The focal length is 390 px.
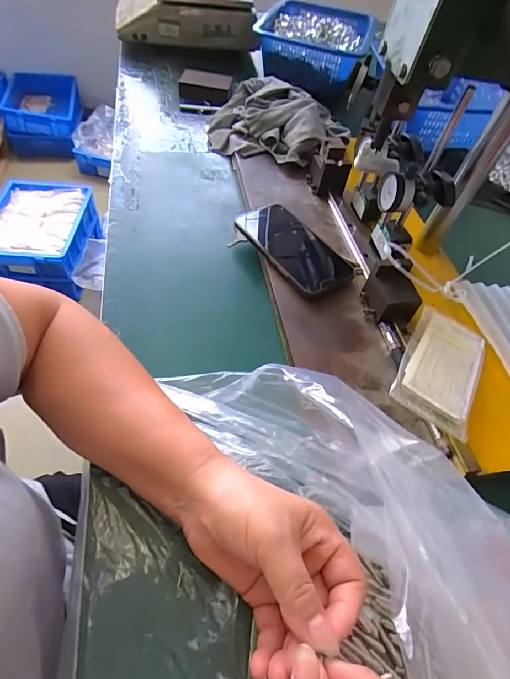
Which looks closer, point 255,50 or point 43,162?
point 255,50

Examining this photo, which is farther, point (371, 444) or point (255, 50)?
point (255, 50)

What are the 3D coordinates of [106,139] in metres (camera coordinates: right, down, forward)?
(-0.725, -0.981, 1.884)

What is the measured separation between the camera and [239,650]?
0.25m

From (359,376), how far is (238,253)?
9.33 inches

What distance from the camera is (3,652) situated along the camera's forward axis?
0.20 m

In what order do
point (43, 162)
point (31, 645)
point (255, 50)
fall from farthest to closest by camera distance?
point (43, 162) > point (255, 50) > point (31, 645)

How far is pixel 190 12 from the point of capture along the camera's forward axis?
889mm

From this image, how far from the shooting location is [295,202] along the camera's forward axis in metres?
0.55

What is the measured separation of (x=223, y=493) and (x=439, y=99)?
670 mm

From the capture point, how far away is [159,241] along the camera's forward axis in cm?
51.3

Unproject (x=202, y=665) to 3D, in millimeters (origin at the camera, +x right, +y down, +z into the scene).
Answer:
(-34, 210, 248)

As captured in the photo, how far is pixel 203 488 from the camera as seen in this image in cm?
25.1

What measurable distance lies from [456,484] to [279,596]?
0.15 m

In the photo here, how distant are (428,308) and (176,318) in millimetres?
298

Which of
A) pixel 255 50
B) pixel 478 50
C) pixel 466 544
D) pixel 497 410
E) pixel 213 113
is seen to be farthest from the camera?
pixel 255 50

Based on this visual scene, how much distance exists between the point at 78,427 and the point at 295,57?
81.8cm

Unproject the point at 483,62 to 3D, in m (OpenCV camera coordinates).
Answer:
(0.189, -0.230, 0.318)

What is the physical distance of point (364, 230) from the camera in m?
0.52

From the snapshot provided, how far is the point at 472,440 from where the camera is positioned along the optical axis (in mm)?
345

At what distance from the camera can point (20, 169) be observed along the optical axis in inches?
81.93

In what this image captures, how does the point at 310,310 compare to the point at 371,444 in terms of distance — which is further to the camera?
the point at 310,310

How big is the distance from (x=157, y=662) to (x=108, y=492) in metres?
0.12
